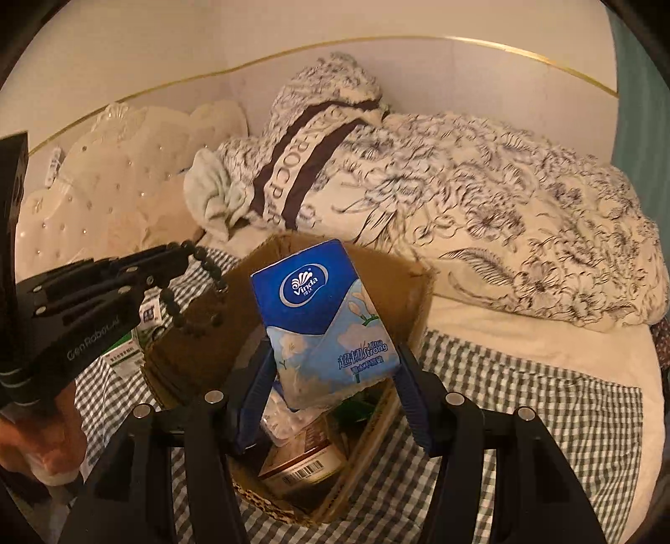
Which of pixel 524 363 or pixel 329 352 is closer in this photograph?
pixel 329 352

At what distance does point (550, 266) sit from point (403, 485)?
39.9 cm

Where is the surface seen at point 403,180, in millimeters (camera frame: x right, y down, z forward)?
(117, -171, 407)

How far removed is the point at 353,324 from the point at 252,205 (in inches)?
19.09

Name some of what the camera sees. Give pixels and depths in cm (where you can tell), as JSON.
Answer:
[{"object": "blue tissue pack", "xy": [323, 318], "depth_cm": 11.3}, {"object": "beads", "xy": [176, 306]}]

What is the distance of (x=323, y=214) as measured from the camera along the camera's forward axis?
44.0 centimetres

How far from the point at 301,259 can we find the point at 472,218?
34.7 cm

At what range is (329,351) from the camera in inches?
4.16

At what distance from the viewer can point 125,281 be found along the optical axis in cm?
10.1

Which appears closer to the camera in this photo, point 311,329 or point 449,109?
point 311,329

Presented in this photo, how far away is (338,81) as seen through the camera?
59.4cm

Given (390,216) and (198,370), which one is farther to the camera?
(390,216)

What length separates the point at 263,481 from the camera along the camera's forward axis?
0.16 meters

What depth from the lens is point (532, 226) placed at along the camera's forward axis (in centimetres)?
34.4

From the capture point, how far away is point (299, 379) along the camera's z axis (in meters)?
0.10

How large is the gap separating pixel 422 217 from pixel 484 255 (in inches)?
4.65

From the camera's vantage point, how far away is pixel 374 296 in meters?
0.34

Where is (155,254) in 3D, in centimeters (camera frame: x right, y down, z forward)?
(-11.9, -1.8, 14.1)
